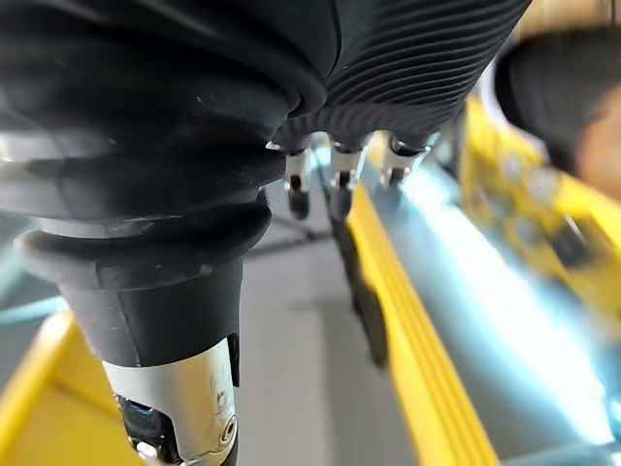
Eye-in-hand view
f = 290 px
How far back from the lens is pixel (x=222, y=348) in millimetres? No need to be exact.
86mm or so.
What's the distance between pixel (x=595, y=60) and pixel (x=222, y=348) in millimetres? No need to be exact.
277mm or so.
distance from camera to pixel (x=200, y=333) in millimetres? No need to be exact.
Somewhere near 78mm.
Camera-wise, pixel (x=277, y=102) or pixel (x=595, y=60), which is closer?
Pixel (x=277, y=102) is in front.
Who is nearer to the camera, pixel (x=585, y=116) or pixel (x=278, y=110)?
I'd say pixel (x=278, y=110).
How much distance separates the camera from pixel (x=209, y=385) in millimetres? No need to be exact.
Depth: 86mm.
